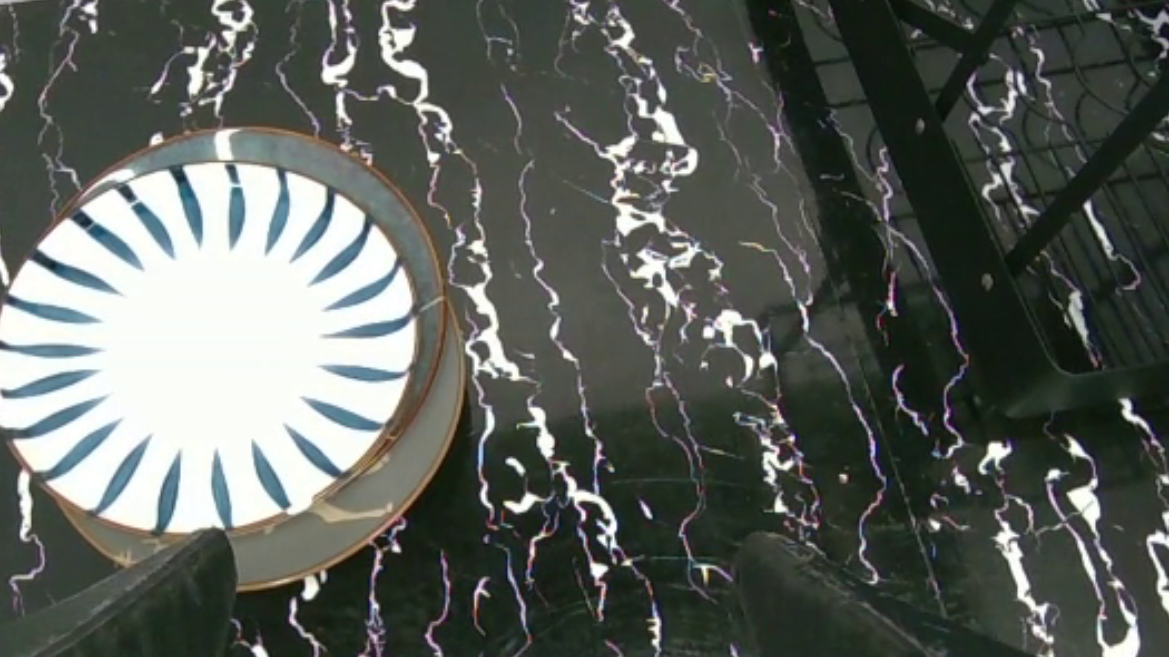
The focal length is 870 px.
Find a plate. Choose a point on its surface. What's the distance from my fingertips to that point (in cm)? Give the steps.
Where the fingertips would meet: pixel (492, 559), depth ≈ 14.9 cm
Plate: pixel (217, 344), depth ≈ 41.5 cm
Forward = object depth - fingertip depth = 41.5 - 14.9 = 26.6 cm
Right of the fingertips ≈ -13.5 cm
Down from the fingertips ≈ -6.8 cm
Straight-line distance = √(forward² + right² + down²) = √(26.6² + (-13.5)² + (-6.8)²) = 30.6 cm
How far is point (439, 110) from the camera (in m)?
0.528
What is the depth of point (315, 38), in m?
0.550
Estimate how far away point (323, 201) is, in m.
0.438
